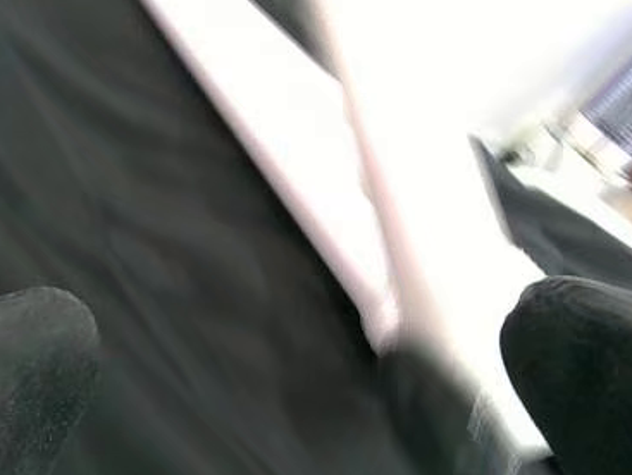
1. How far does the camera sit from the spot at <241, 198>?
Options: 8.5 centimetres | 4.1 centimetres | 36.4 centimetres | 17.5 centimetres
36.4 centimetres
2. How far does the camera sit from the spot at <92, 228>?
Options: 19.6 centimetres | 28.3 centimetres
28.3 centimetres
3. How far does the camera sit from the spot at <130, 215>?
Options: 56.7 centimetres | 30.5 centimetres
30.5 centimetres
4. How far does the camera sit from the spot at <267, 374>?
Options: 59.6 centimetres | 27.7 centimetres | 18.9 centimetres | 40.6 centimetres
27.7 centimetres
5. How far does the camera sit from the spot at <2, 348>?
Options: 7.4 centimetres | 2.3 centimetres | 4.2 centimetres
7.4 centimetres
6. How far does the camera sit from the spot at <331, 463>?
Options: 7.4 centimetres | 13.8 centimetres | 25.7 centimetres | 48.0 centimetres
25.7 centimetres
